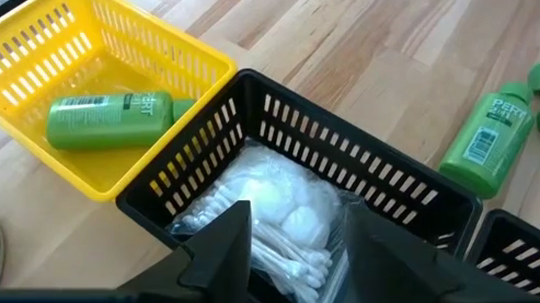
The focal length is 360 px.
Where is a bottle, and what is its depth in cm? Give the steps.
Pixel: (489, 142)
Endpoints: (468, 121), (519, 150)
Apparent size = sqrt((519 - 468)^2 + (150 - 121)^2) = 59 px
Real size: about 3.7 cm
Depth = focal length * real size / apparent size = 360 * 3.7 / 59 = 22.6 cm
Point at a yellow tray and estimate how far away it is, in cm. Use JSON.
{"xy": [78, 44], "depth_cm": 27.1}
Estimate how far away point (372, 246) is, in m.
0.082
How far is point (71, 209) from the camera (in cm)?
22.6
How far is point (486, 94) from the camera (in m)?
0.263
